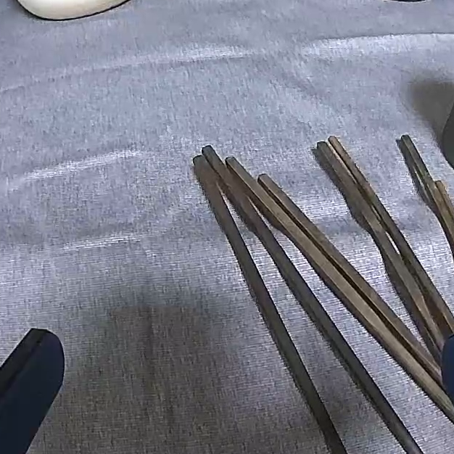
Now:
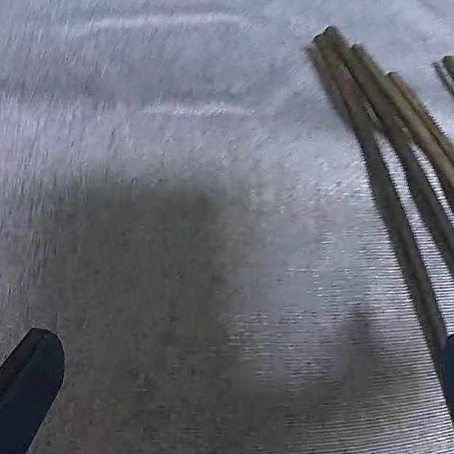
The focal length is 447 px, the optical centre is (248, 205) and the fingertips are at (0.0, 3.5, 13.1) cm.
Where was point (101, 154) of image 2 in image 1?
[37, 287]
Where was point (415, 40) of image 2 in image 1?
[298, 132]
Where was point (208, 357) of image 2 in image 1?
[125, 429]
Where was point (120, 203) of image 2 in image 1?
[54, 323]
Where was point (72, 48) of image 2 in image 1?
[12, 201]
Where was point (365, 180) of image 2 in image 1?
[240, 275]
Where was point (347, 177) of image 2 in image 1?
[225, 275]
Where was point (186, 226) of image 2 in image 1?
[101, 335]
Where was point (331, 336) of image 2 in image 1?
[217, 404]
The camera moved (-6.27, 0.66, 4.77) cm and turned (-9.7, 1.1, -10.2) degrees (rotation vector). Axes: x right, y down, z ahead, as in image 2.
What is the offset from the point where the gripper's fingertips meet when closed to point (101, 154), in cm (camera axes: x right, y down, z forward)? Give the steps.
In image 1: (37, 287)
Lens distortion: too large to triangulate
Depth by eye ≈ 17.8 cm
Right of the camera ≈ -6.1 cm
Down from the camera ≈ -2.1 cm
Offset = (right, down, depth) − fingertips = (-6.1, -2.1, 17.8) − (0.0, 3.5, 13.1) = (-6.1, -5.6, 4.7) cm
Is that point where the fingertips would close? no
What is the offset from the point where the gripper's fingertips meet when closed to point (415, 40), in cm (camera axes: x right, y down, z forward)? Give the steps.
In image 1: (298, 132)
Lens distortion: too large to triangulate
Depth by eye ≈ 24.6 cm
Right of the camera ≈ 10.2 cm
Down from the camera ≈ -10.1 cm
Offset = (right, down, depth) − fingertips = (10.2, -10.1, 24.6) − (0.0, 3.5, 13.1) = (10.2, -13.6, 11.5) cm
Is that point where the fingertips would close? no
